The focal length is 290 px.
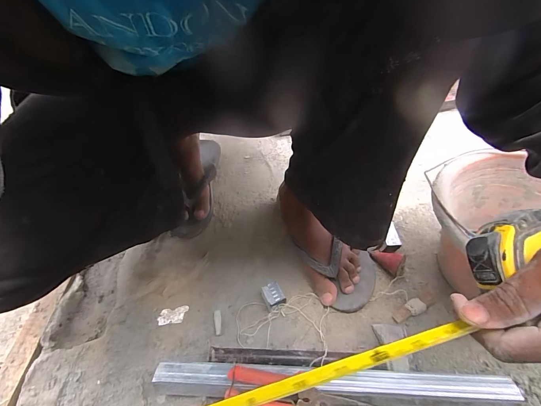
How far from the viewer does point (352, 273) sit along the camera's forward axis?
465 millimetres

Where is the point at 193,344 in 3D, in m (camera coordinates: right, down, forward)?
(-0.115, 0.210, 0.429)

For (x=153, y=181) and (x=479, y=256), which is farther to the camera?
(x=153, y=181)

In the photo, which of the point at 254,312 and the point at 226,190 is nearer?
the point at 254,312

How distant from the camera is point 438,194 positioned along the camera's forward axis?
40.1 cm

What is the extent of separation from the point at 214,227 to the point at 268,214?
4.29 inches

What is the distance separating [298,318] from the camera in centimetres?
43.8

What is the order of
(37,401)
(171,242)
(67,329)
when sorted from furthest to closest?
(171,242), (67,329), (37,401)

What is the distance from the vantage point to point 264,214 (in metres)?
0.573

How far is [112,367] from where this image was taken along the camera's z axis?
1.318ft

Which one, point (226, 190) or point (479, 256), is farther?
point (226, 190)

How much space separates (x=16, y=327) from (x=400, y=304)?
2.014 feet

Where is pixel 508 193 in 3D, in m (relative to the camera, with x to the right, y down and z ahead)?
(0.395, -0.015, 0.479)

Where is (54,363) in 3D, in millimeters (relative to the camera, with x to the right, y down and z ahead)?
(-300, 223, 400)

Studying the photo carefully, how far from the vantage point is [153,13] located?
18.9cm

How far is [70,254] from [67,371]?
0.183 metres

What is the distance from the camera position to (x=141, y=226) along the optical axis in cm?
45.5

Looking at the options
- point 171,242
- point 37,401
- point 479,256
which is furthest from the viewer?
point 171,242

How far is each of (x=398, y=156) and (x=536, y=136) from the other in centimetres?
10.2

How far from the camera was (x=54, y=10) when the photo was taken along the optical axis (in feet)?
0.635

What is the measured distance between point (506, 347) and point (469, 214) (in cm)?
42.4

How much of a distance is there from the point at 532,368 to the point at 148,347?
1.764 feet

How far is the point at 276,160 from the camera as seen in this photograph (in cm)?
67.6
